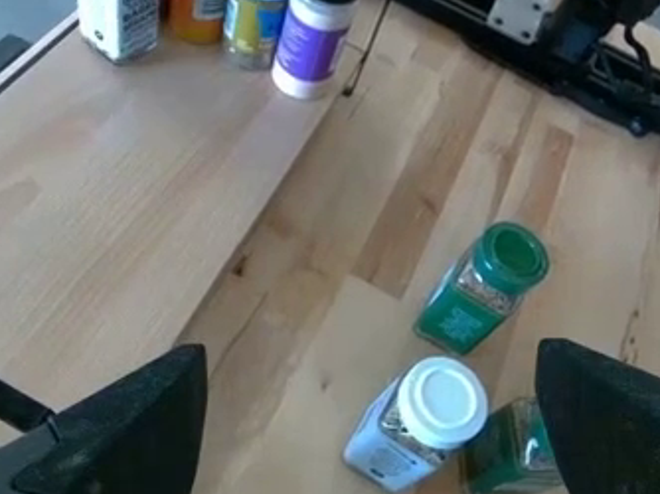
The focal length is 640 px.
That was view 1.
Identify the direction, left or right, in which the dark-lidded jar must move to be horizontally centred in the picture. left
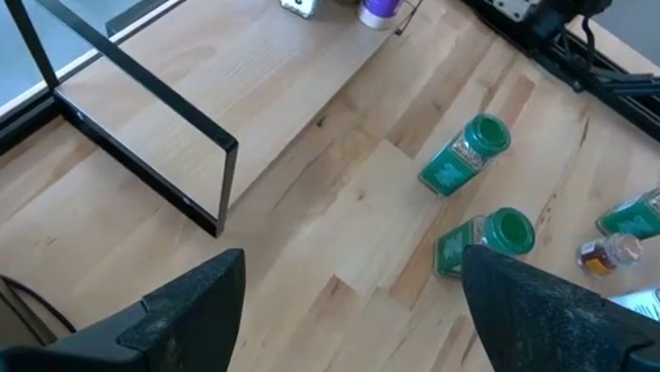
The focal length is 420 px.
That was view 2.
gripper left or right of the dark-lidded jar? left
